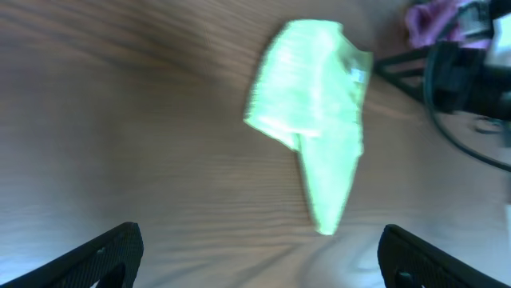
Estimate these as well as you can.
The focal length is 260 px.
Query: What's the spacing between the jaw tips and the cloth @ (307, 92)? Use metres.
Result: 0.26 m
